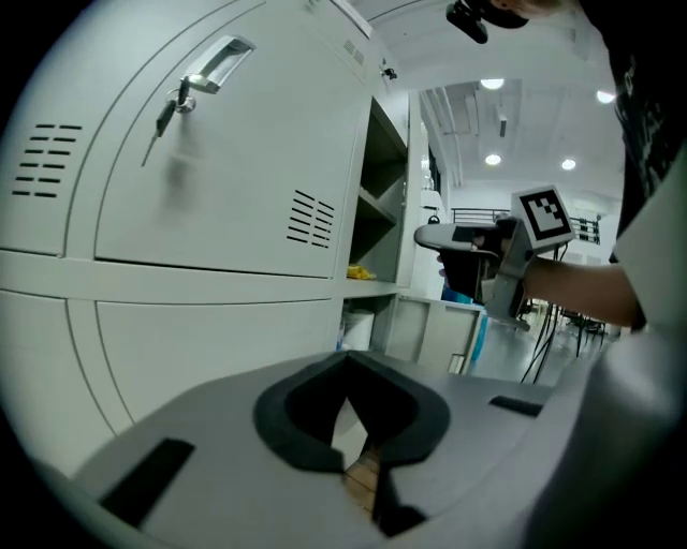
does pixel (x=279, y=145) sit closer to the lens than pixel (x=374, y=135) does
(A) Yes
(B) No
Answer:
(A) Yes
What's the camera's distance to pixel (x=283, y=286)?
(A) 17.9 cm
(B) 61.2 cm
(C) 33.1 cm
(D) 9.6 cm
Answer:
(A) 17.9 cm
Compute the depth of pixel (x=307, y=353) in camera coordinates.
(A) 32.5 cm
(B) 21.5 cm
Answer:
(B) 21.5 cm
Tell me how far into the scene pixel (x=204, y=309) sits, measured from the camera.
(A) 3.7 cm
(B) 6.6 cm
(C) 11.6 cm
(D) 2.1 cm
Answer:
(C) 11.6 cm
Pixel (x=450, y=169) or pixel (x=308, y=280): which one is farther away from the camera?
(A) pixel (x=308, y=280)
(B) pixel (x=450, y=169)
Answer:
(B) pixel (x=450, y=169)
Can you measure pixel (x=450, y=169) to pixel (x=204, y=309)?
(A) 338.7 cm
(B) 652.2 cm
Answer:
(B) 652.2 cm
